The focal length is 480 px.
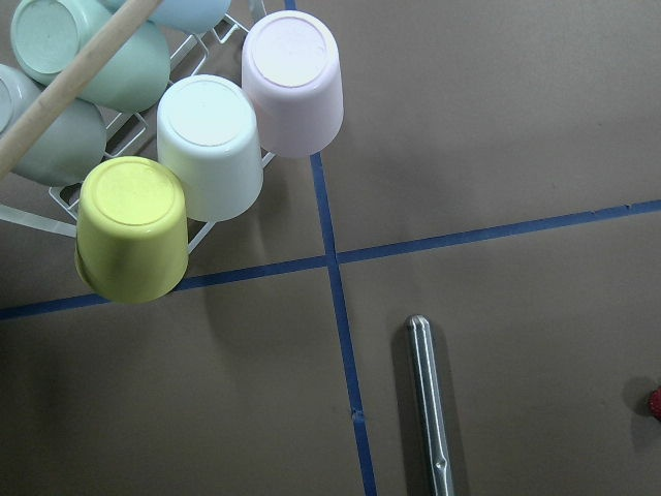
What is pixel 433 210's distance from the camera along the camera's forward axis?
42.6 centimetres

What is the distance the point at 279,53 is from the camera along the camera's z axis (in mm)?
281

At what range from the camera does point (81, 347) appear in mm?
420

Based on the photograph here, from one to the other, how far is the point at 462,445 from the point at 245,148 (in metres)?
0.299

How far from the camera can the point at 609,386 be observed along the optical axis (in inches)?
15.95

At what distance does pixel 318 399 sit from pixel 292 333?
0.197ft

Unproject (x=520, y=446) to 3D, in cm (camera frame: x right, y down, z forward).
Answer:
(15.8, 16.4, 40.1)

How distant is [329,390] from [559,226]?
245mm

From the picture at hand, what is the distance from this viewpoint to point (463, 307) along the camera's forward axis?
1.363 ft

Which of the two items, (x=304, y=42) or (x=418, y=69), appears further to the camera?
(x=418, y=69)

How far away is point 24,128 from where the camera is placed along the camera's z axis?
0.867ft

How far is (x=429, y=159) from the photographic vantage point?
43.1 centimetres

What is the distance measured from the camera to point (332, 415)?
408mm

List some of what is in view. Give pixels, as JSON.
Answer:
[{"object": "cup rack", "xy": [155, 155]}]

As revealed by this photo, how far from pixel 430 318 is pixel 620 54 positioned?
30.0 centimetres

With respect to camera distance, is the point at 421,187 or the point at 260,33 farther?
the point at 421,187

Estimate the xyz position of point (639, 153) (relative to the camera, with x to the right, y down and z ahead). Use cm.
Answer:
(27.6, -8.7, 42.7)

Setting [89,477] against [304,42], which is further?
[89,477]
